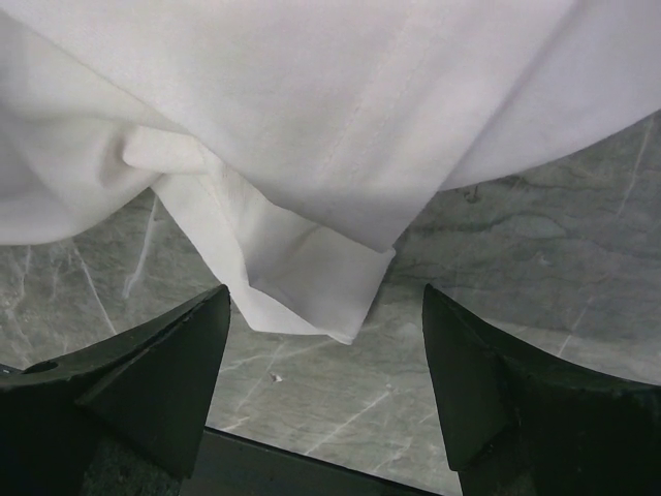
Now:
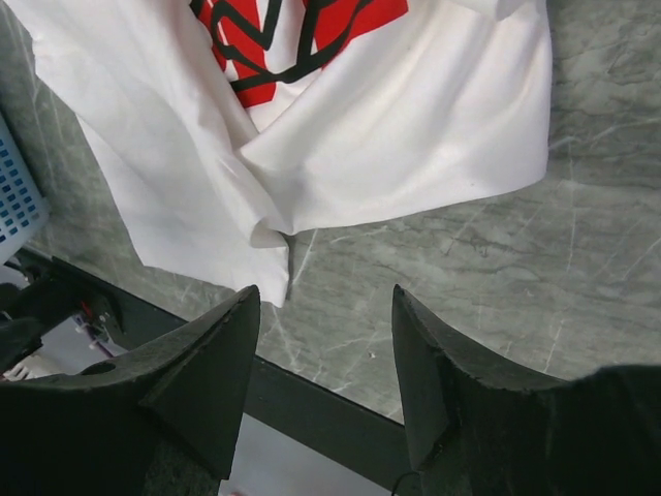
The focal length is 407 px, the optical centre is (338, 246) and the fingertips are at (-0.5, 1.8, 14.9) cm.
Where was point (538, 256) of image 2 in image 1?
[571, 192]
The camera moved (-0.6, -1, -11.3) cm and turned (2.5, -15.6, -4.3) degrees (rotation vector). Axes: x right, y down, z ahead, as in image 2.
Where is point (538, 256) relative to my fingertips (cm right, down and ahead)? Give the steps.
Same point in image 1: (571, 192)
Lens distortion: small
With the camera's turn undone = (571, 192) rotated by (-2.5, 15.6, 4.3) degrees = (753, 226)
Parallax in x = 753 − 538 = 215 px
Pixels from centre = 753 − 338 = 415 px
Depth = (focal length × move right − pixels from centre × move ahead) / parallax = (407 × (-0.6) − 415 × (-11.3)) / 215 = (-244.2 − (-4689.5)) / 215 = 4445.3 / 215 = 20.7 cm
Right of the camera = (x − centre x) × depth / focal length = (538 − 338) × 20.7 / 407 = 10.2 cm
Down from the camera = (y − centre y) × depth / focal length = (256 − 246) × 20.7 / 407 = 0.5 cm
Offset = (right, down, depth) − fingertips = (10.2, 0.5, 20.7) − (-0.5, 1.8, 14.9) = (10.7, -1.3, 5.8) cm
Is that point where the fingertips would close? no
